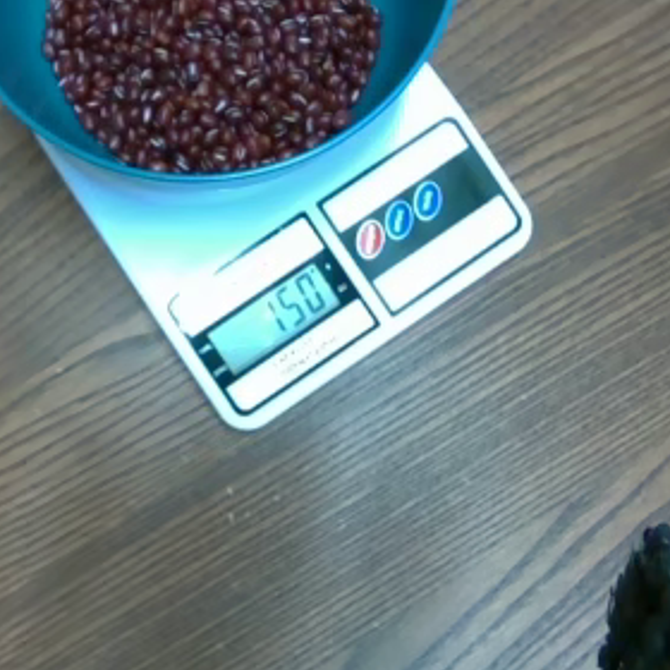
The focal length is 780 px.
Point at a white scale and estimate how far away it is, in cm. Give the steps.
Pixel: (295, 262)
Endpoints: (138, 291), (443, 88)
Size in pixels = √((443 − 138)² + (291 − 88)²) = 366 px
Real size ≈ 15.0 cm
Distance = focal length × real size ÷ size in pixels = 780 × 15.0 ÷ 366 = 32.0 cm
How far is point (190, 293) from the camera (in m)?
0.31
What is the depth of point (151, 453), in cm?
32.4
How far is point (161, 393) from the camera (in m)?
0.33
